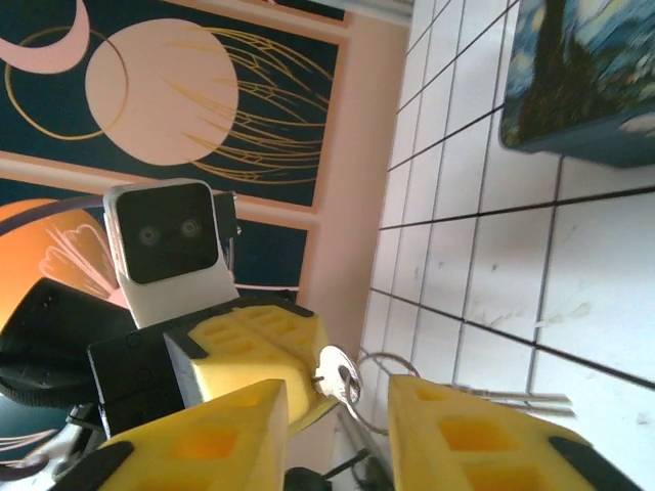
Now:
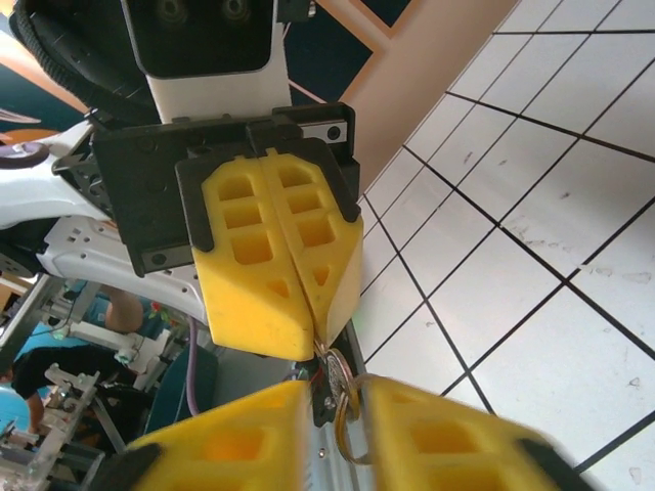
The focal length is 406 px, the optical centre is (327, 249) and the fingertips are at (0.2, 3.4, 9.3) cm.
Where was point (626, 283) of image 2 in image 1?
[577, 321]
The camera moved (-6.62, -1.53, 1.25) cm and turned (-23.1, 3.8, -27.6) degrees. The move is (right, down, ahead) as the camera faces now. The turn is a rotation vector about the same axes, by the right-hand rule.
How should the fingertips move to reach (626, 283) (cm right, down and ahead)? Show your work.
Same point in image 1: (577, 321)
Lens distortion: small
Without the rotation = (577, 321) rotated by (23.1, -3.8, 27.6) degrees = (513, 257)
Parallax in x = 513 - 626 = -113 px
Pixels from centre = 513 - 327 = 186 px
Depth = (focal length × move right - pixels from centre × move ahead) / parallax = (406 × (-6.62) - 186 × 1.25) / (-113) = (-2687.72 - 232.5) / (-113) = -2920.22 / (-113) = 25.8 cm
Right of the camera ≈ 19.3 cm
Down from the camera ≈ 2.2 cm
Offset = (right, down, depth) - fingertips = (19.3, 2.2, 25.8) - (0.2, 3.4, 9.3) = (19.1, -1.2, 16.5) cm
Is that point where the fingertips would close? no
